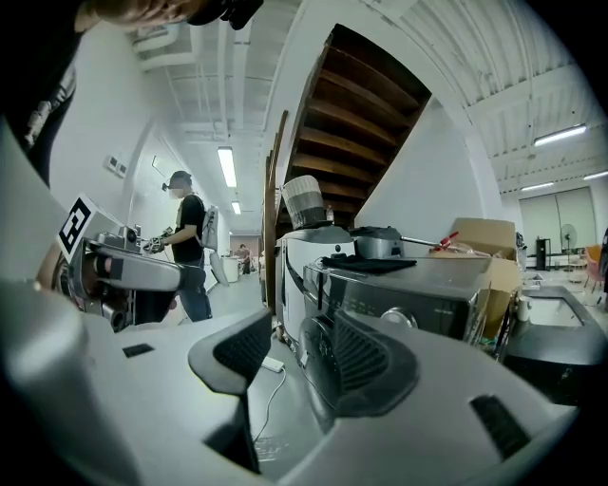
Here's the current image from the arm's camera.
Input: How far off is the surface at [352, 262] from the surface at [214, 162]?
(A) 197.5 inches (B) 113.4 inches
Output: (B) 113.4 inches
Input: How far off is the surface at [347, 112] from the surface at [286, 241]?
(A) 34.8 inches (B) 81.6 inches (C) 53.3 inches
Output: (C) 53.3 inches
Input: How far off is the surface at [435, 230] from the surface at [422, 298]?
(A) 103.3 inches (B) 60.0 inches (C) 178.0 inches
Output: (B) 60.0 inches
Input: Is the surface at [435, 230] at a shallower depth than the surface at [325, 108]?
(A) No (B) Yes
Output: (A) No
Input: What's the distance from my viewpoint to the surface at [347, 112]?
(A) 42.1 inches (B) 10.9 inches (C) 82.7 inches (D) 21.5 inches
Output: (A) 42.1 inches
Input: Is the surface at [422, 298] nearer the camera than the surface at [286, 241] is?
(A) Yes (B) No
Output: (A) Yes
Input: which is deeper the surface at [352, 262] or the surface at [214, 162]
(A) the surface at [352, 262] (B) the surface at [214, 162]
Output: (B) the surface at [214, 162]
